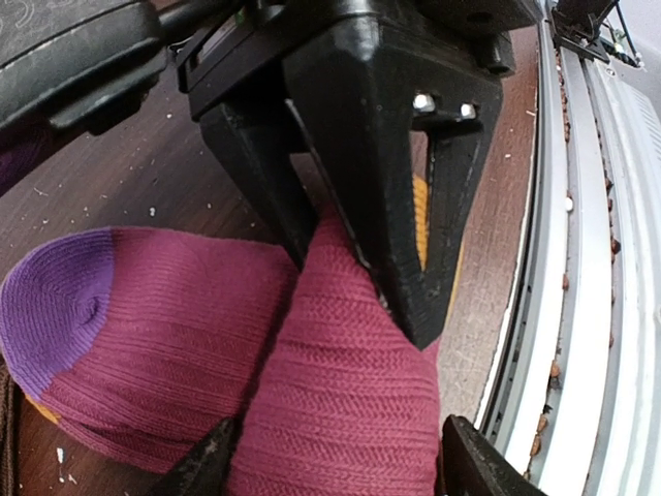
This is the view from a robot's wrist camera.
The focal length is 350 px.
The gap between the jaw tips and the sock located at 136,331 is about 0.072 m.
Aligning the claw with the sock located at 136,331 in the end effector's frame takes 0.066 m to the left and 0.025 m up.
